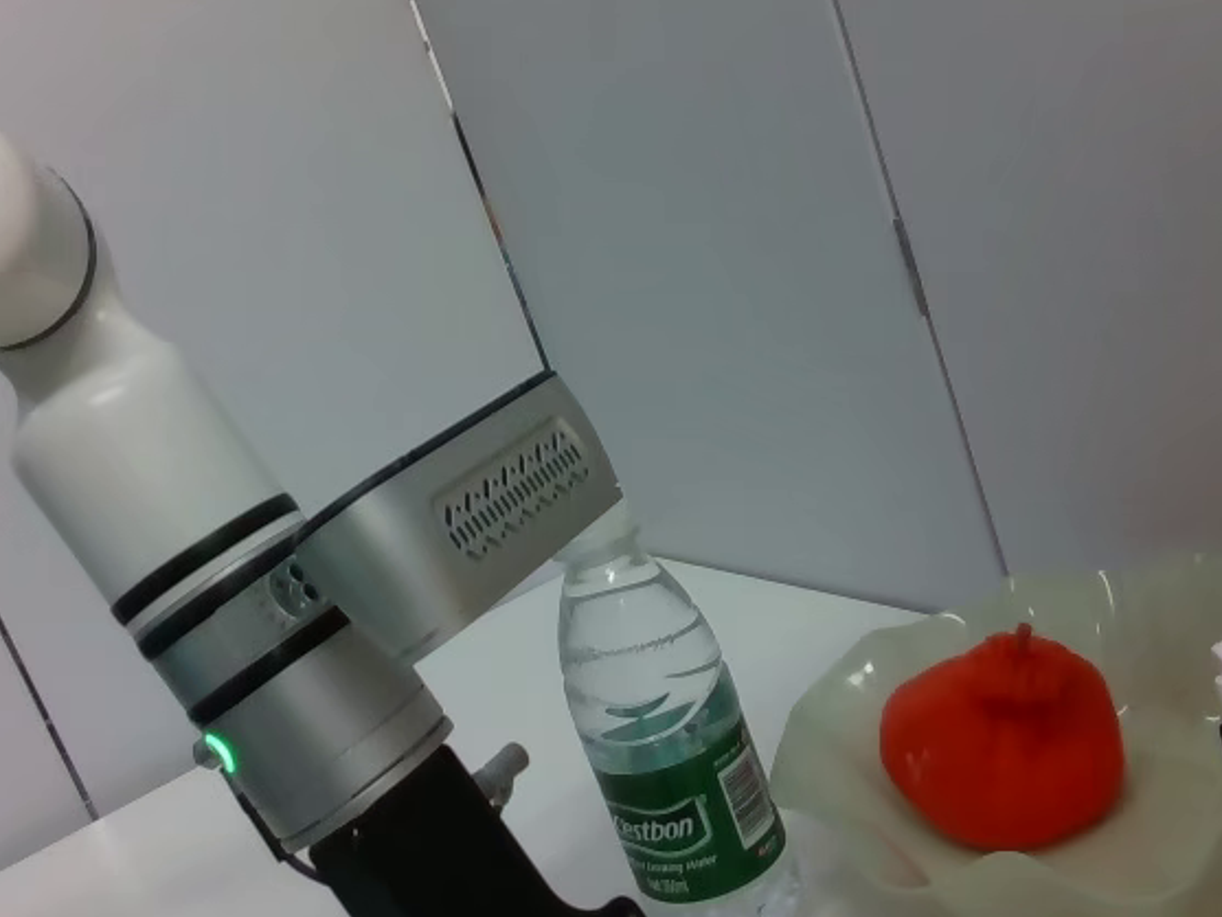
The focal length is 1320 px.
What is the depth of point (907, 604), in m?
0.724
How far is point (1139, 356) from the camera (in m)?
0.524
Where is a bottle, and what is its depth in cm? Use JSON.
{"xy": [652, 694], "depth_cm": 46.6}
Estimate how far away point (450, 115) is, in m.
0.939
